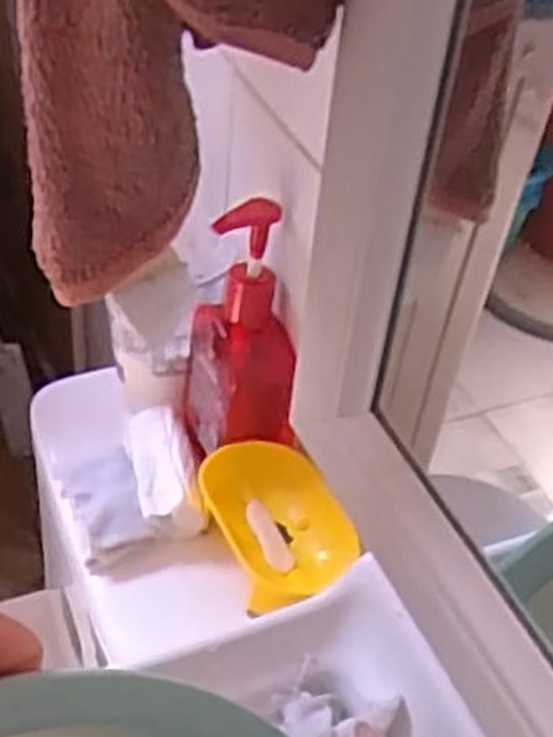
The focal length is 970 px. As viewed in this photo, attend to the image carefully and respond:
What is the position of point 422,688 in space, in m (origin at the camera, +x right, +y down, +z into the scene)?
(0.094, 0.206, 0.606)

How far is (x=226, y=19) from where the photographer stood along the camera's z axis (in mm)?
288

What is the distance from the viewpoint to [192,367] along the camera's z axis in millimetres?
830

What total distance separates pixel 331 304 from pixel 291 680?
1.133 feet

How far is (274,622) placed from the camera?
2.150 ft

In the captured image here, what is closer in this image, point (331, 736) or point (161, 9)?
point (161, 9)

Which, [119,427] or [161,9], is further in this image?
[119,427]

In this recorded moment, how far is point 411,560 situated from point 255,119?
0.591 metres

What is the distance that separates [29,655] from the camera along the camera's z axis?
14.44 inches

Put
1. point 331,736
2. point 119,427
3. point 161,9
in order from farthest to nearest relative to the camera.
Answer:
point 119,427, point 331,736, point 161,9

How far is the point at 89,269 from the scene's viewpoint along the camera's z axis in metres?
0.364

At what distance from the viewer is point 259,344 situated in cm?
77.4

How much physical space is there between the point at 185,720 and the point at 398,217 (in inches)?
9.09

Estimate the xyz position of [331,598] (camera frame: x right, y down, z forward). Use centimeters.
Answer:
(3.8, 15.9, 65.6)

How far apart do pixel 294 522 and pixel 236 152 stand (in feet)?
1.109

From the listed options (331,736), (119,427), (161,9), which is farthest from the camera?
(119,427)

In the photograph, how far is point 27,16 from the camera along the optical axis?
32.3 cm

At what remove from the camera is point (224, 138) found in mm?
875

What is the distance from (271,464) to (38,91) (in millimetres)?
477

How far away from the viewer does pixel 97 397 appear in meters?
0.902

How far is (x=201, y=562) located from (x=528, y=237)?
76.59 inches

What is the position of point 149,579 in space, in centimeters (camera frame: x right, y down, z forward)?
(-9.9, 16.5, 74.4)
